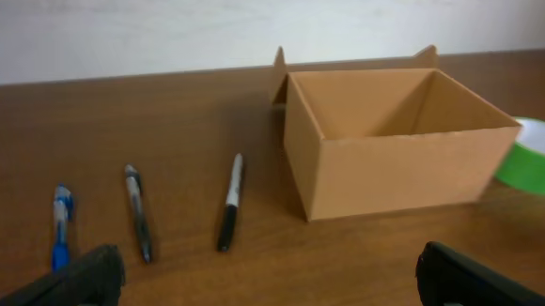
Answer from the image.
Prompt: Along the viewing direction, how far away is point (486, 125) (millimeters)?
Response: approx. 308 mm

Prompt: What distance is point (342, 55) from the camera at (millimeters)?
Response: approx. 648 mm

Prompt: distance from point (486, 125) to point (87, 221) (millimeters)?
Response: approx. 412 mm

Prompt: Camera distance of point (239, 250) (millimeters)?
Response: approx. 280 mm

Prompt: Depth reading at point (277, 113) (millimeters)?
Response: approx. 474 mm

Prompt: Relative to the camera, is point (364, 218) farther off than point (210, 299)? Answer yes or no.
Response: yes

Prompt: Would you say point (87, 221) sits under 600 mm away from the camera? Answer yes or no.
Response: yes

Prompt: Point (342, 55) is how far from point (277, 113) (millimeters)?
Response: approx. 267 mm

